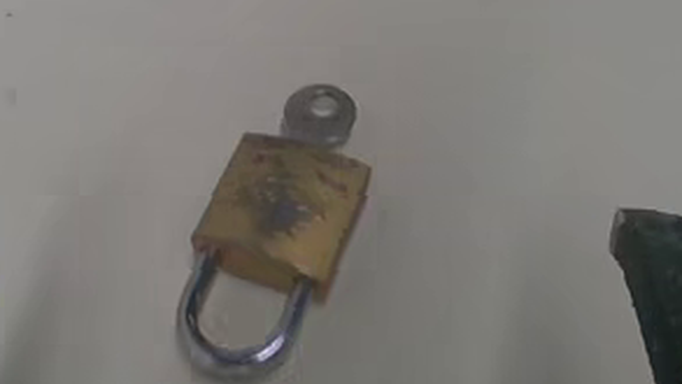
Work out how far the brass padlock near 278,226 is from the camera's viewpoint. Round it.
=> 15cm
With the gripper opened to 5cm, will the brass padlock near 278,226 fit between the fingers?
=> Yes
